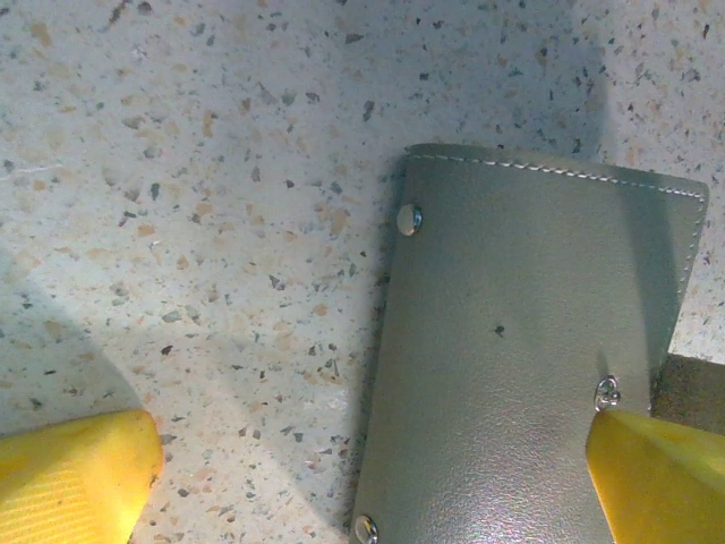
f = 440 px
The off-center distance of the grey card holder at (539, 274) from the gripper centerline is 3.5 cm to the right.
To be aimed dead at the grey card holder, I should move in my camera view up.
Projected onto the approach axis, the distance from the fingertips to the grey card holder comes to 1.4 cm.
